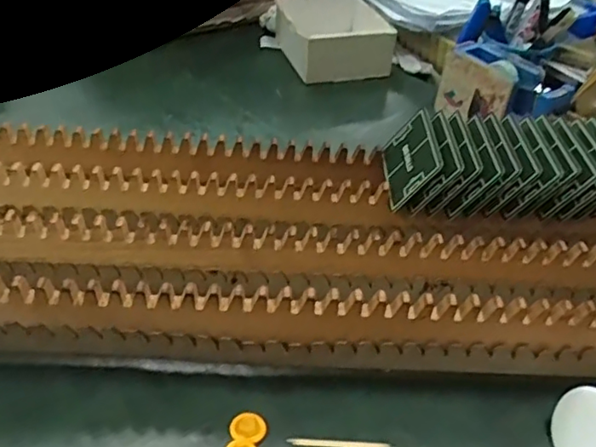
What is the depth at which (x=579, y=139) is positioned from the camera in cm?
44.2

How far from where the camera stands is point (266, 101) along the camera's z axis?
667 millimetres

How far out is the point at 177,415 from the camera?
1.181ft

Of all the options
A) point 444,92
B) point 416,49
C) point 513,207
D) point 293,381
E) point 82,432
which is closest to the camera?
point 82,432

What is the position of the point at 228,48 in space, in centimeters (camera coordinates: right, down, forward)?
(-9.1, -22.9, 77.2)

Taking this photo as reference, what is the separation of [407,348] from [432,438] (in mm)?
56

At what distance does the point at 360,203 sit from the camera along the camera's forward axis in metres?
0.433

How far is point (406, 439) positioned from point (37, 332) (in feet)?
0.770

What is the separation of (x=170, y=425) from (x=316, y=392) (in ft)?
0.307

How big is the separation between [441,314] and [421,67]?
483 mm

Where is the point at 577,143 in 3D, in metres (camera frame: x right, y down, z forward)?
(0.209, -0.060, 0.436)

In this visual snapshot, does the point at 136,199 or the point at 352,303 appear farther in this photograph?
the point at 136,199

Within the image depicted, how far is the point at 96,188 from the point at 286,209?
139mm

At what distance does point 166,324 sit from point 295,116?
1.193 ft

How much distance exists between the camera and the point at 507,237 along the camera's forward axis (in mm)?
447

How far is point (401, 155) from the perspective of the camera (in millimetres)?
452

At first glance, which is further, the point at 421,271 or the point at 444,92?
the point at 444,92

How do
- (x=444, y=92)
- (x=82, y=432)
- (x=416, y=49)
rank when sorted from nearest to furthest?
(x=82, y=432) < (x=444, y=92) < (x=416, y=49)

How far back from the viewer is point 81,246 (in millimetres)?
390

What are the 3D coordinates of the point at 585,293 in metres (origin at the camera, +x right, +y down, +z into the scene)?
(0.203, 0.049, 0.412)

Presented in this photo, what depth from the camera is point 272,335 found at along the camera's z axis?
35.7cm

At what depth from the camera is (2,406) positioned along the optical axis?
357 millimetres

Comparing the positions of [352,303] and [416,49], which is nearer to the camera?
[352,303]
